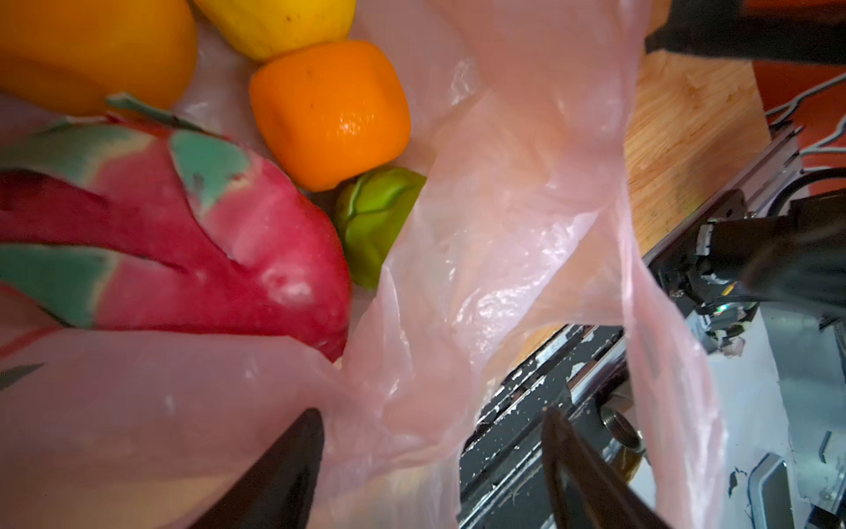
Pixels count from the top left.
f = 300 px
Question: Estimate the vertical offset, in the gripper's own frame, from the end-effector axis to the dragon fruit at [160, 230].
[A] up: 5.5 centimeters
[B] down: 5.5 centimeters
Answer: [A]

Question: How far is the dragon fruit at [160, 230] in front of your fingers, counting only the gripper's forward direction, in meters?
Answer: 0.020 meters.

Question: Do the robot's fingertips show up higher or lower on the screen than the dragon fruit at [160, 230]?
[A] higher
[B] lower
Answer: [B]

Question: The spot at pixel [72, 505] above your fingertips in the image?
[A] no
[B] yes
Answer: [A]

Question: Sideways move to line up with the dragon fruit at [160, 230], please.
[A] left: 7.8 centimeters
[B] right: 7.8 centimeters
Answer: [A]

